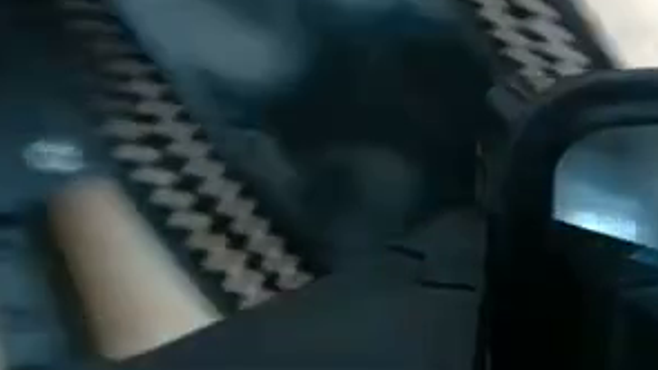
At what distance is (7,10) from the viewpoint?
19.3cm

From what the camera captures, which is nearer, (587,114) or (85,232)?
(587,114)

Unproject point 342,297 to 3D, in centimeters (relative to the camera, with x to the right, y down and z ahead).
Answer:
(0.1, 1.0, 6.6)

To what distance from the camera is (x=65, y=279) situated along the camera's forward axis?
0.22 meters

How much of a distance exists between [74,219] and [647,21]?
18.1 cm

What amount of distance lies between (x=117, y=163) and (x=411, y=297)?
0.17m

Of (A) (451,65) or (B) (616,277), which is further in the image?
(A) (451,65)

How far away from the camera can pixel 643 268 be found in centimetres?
6.8

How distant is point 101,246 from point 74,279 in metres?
0.01

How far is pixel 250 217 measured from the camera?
22.1 cm

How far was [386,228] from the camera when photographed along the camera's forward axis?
22.1cm

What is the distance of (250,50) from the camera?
20.9 centimetres

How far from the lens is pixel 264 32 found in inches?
8.19

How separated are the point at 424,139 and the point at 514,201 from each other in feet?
0.45

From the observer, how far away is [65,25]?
0.668 ft

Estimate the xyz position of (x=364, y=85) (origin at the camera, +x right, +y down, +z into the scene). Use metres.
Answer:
(0.011, -0.029, 0.211)

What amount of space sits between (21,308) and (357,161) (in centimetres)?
10.5

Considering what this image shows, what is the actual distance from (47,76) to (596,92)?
163 millimetres

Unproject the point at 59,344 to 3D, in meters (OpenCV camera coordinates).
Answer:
(-0.077, 0.045, 0.223)

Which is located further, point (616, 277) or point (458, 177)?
point (458, 177)

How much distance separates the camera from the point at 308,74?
8.30 inches
